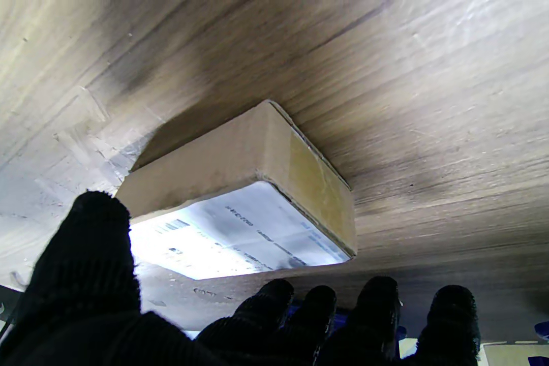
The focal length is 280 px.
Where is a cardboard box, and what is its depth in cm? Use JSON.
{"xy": [238, 204], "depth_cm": 11.4}
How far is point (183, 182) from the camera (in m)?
0.13
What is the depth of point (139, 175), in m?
0.17
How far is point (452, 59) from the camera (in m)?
0.10
